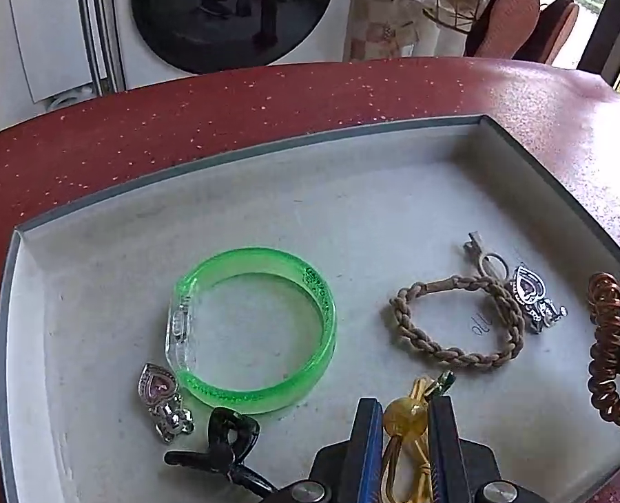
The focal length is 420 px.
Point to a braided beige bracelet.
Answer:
(458, 318)

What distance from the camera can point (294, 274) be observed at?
18.9 centimetres

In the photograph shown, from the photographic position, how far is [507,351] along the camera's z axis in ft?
0.54

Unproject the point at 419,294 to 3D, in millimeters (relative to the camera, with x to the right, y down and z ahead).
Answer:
(50, 20, 188)

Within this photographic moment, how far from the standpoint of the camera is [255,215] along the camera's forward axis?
22.7cm

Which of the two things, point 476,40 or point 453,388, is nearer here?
point 453,388

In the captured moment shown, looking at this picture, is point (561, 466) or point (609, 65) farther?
point (609, 65)

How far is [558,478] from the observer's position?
0.13 metres

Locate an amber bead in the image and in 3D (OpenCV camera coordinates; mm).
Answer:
(406, 418), at (27, 48, 114)

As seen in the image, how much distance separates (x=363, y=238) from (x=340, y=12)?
3.386ft

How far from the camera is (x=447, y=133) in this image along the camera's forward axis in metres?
0.25

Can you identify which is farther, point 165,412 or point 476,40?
point 476,40

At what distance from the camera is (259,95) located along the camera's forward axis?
328 millimetres

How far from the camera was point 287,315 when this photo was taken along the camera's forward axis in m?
0.19

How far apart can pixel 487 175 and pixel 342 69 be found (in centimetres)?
18.1

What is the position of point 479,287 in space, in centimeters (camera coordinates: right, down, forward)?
(7.9, 1.6, 18.7)

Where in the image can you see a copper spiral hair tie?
(612,353)

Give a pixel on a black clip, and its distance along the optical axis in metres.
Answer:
[222,444], 0.132 metres

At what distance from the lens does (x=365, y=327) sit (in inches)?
7.17

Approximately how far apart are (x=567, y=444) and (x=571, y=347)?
52 mm

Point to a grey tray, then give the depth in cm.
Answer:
(56, 243), 19.7 cm

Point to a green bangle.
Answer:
(257, 340)

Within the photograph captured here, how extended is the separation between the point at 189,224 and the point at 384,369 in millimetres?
127
